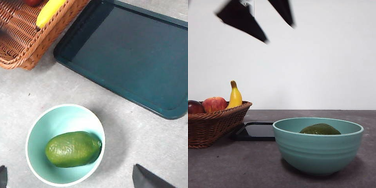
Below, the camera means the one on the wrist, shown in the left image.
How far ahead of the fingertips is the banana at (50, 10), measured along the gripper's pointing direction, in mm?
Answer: around 360 millimetres
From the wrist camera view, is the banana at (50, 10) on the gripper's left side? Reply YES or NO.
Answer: YES
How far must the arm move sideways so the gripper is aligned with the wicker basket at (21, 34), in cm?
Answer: left: 10.4 centimetres
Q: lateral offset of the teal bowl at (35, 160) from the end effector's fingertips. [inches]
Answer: left: 2.0 inches
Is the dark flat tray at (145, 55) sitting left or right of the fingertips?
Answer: right
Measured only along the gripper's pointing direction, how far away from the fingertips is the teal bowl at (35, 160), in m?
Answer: around 0.182 metres
